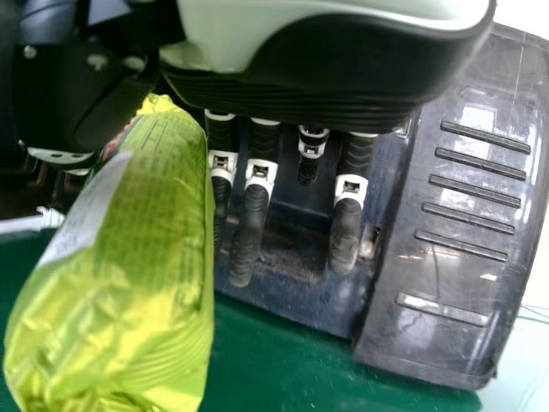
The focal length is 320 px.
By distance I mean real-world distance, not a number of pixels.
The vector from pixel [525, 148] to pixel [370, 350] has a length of 17 cm.
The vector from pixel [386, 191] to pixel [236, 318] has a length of 15 cm.
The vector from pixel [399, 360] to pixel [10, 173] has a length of 38 cm.
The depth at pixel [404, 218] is 19 cm.
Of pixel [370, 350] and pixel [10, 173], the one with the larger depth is pixel [10, 173].
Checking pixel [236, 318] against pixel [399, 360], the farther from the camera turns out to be pixel [236, 318].
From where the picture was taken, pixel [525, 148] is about 18 cm away.
